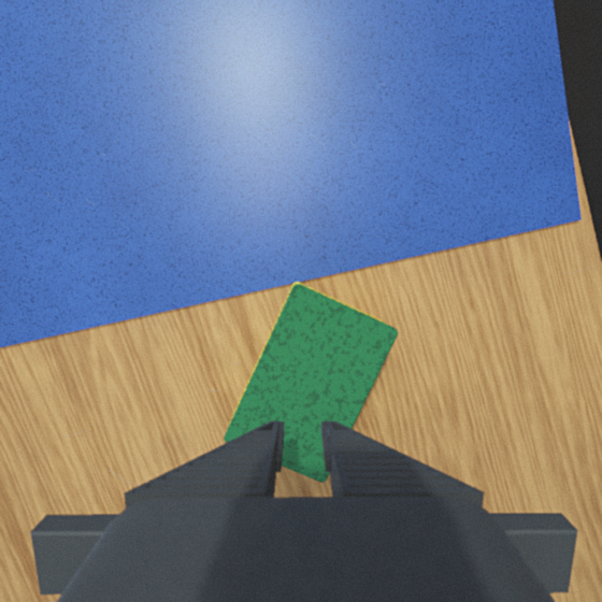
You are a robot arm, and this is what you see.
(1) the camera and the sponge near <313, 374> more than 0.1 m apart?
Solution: Yes.
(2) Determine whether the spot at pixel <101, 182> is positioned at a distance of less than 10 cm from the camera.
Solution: No.
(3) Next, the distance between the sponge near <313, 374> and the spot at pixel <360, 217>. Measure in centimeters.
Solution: ~10.0 cm.
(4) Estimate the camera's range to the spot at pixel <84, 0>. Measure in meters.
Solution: ~0.192 m.
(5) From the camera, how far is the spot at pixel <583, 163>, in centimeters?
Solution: ~54.8 cm.
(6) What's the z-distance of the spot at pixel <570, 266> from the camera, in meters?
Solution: ~0.217 m.
